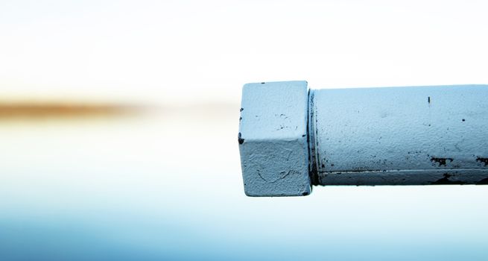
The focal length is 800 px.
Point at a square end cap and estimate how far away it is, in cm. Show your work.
Position in the image: (274, 138)
Endpoints: (274, 83), (276, 195)
Span in pixels = sqrt((276 - 274)^2 + (195 - 83)^2) = 112 px
Physical span: about 5.8 cm
Distance = focal length * physical span / span in pixels = 800 * 5.8 / 112 = 41.4 cm
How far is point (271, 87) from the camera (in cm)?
43.0
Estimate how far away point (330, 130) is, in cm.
39.2
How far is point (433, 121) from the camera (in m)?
0.39
